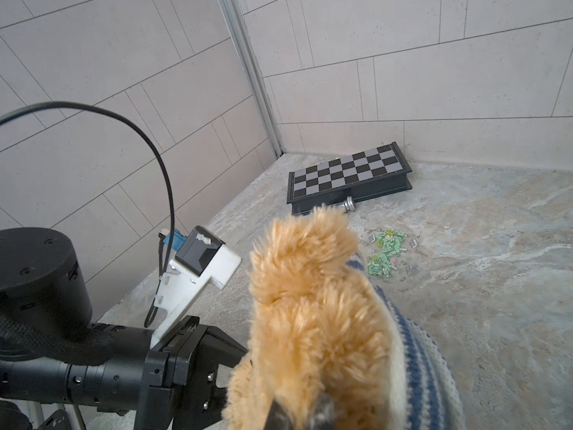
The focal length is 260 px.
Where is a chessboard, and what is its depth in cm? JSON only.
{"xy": [365, 175], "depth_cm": 52.8}
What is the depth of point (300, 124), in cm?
75.3
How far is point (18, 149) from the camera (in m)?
0.460
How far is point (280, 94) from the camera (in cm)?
73.0
